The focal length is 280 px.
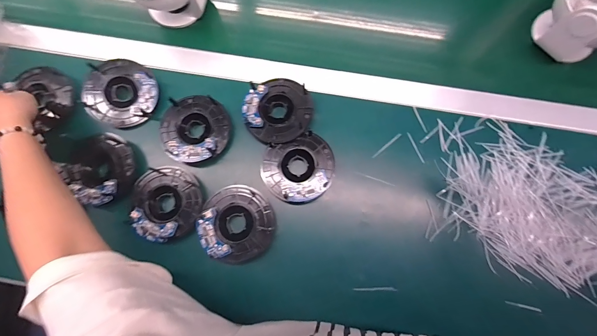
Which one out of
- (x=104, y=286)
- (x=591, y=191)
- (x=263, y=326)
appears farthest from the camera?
(x=591, y=191)

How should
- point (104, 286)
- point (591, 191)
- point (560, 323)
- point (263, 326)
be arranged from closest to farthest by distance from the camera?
1. point (104, 286)
2. point (263, 326)
3. point (560, 323)
4. point (591, 191)

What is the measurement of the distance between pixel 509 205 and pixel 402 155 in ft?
0.541

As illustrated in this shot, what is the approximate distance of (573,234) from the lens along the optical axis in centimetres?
39.9

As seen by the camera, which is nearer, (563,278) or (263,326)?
(263,326)

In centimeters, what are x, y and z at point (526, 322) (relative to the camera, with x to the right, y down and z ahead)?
(30.3, 20.5, 37.5)

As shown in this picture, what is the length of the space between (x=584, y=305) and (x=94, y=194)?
2.245 ft

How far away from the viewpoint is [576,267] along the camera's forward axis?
0.390 m

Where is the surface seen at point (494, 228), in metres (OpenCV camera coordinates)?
(0.276, 0.085, 0.396)

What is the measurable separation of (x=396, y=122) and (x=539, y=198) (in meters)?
0.227

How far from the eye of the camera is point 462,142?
0.420 m

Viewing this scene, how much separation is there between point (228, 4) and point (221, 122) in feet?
3.155

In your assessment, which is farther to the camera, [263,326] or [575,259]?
[575,259]

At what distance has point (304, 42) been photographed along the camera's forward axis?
1.189 m

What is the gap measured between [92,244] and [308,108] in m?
0.302

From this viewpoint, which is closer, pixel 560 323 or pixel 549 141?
pixel 560 323

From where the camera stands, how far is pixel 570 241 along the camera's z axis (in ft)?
1.299

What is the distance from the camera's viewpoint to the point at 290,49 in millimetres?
1229

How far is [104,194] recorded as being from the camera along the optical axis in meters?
0.385

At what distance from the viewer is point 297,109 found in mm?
411

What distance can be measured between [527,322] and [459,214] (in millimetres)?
160

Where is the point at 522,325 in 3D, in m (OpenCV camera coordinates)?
(0.296, 0.207, 0.373)

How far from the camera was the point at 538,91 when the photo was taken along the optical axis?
81.8 centimetres
